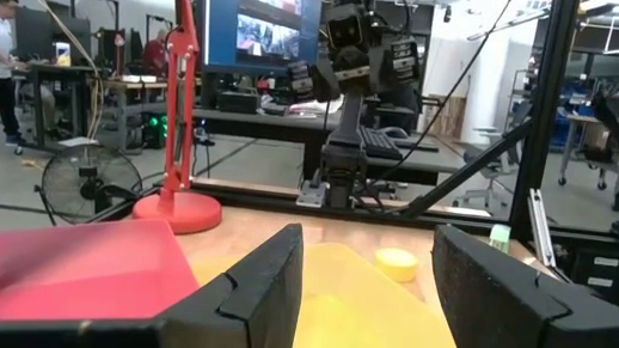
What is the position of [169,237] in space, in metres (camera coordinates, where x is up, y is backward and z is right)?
(-0.076, -0.474, -0.168)

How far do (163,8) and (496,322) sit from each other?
5.972 metres

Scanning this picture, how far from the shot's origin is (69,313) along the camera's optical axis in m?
0.411

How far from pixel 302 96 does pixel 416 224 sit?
36.5cm

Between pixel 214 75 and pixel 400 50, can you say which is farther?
pixel 214 75

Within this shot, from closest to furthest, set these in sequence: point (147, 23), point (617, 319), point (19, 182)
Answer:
point (617, 319) < point (19, 182) < point (147, 23)

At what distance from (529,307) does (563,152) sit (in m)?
6.917

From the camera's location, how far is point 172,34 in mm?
625

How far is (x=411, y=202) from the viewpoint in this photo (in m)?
0.762

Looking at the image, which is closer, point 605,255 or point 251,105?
point 605,255

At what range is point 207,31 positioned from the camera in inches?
40.05

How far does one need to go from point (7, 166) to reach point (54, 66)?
1068 millimetres

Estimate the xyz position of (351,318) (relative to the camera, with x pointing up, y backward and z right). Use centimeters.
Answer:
(-16.5, -44.2, 4.9)

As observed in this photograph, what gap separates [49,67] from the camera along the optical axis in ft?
12.415

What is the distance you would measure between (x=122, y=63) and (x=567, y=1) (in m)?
4.580

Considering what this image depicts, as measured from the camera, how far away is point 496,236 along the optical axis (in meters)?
0.657

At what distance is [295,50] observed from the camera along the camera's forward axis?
1.458 m

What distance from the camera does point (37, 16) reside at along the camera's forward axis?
3.840 meters

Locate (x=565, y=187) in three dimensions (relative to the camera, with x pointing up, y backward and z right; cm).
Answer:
(-17.5, -494.8, 340.9)

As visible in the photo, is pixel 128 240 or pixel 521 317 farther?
pixel 128 240

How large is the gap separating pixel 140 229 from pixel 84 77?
4.262 metres

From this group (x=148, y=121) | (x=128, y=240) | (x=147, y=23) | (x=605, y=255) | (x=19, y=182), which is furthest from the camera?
(x=147, y=23)

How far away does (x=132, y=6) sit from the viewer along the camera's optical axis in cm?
498.2
